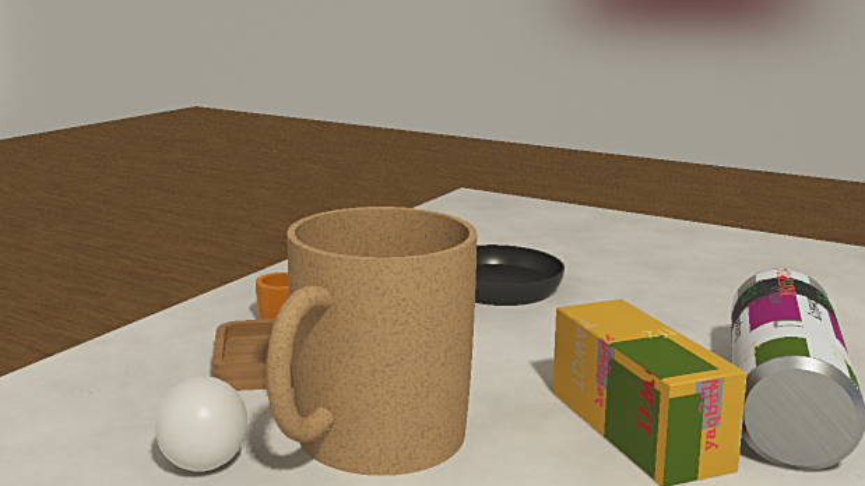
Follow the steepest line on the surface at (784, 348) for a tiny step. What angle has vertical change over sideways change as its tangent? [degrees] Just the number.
16
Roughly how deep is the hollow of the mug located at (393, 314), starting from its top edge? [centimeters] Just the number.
9.4
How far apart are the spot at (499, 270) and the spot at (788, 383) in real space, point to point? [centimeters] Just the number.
28.1
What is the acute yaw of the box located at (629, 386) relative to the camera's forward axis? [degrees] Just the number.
22
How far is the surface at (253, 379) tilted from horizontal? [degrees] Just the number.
90
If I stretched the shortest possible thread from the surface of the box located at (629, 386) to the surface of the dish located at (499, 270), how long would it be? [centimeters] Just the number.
11.4
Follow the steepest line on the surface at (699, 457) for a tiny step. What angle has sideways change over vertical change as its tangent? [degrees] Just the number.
0
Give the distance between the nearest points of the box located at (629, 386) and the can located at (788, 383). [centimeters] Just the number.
0.5
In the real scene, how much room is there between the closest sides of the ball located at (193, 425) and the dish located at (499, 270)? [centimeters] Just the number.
21.9
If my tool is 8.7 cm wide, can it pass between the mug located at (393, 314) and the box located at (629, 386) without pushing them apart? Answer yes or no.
No.
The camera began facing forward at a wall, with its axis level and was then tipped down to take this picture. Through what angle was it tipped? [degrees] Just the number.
17
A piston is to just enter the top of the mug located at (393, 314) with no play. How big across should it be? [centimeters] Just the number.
7.9
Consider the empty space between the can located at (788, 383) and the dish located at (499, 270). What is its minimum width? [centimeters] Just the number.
11.8
